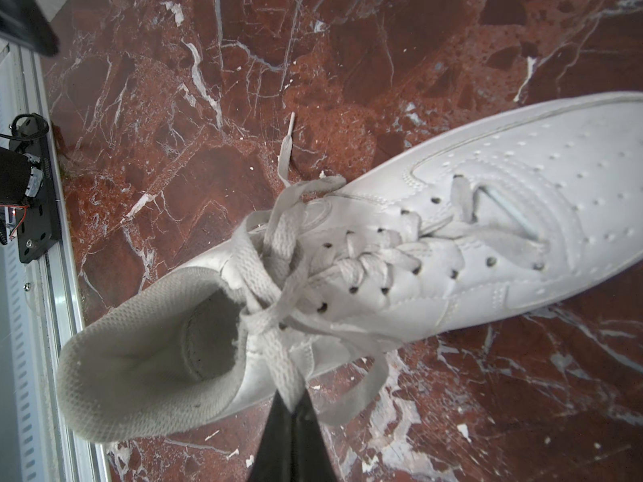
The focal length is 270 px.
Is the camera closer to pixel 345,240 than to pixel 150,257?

Yes

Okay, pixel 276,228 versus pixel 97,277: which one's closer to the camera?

pixel 276,228

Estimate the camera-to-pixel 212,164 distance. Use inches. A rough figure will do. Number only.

10

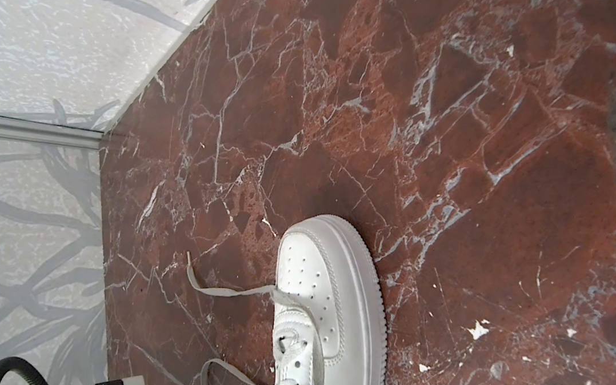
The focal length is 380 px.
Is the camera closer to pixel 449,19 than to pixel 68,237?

Yes

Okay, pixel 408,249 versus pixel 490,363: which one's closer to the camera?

pixel 490,363

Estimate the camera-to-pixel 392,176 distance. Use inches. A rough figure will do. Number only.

12

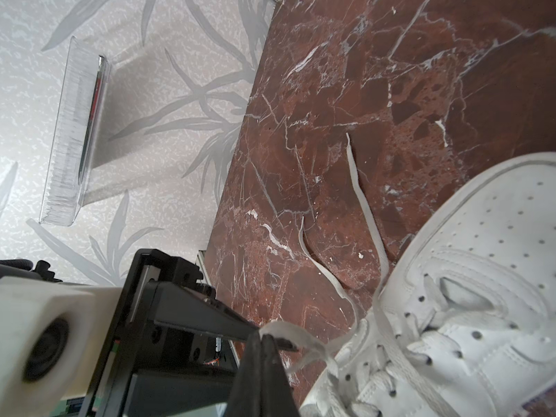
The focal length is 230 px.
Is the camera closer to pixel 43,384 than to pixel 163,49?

Yes

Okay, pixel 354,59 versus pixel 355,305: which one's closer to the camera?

pixel 355,305

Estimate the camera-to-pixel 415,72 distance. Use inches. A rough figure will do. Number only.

10

